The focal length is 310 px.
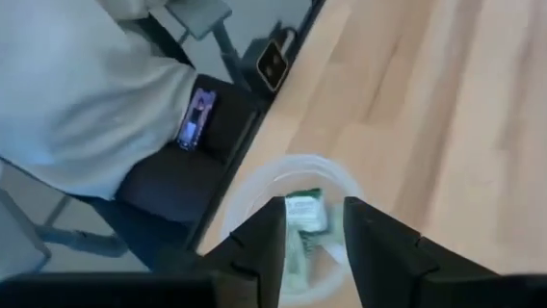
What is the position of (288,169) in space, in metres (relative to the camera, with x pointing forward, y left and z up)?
(0.252, -0.012, -0.013)

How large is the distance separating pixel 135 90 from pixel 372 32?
0.317 m

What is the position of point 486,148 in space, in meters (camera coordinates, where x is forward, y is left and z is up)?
(0.239, -0.168, 0.004)

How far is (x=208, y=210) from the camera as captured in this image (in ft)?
1.046

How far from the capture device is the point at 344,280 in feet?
0.772

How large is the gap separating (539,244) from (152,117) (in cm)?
44.7

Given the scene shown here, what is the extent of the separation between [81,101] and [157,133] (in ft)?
0.347

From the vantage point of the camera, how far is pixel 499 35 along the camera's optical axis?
28.4 centimetres

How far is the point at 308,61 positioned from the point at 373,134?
137mm

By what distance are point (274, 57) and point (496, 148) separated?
239 mm

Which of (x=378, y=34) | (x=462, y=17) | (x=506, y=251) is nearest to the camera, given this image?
(x=506, y=251)

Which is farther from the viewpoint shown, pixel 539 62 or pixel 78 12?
pixel 78 12

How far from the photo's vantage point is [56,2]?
0.353 metres

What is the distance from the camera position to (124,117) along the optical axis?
17.19 inches

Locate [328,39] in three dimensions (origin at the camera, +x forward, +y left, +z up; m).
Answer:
(0.377, -0.068, 0.139)

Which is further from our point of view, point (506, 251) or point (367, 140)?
point (367, 140)

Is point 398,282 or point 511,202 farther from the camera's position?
point 511,202

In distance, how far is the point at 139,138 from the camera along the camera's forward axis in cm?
45.3

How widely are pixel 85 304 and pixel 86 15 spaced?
1.425 feet

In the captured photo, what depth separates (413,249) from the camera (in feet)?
0.217

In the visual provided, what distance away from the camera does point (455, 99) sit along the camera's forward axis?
270mm

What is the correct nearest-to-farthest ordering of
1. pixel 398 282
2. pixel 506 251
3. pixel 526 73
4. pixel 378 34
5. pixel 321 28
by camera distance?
pixel 398 282
pixel 506 251
pixel 526 73
pixel 378 34
pixel 321 28

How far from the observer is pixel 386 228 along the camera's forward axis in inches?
3.08
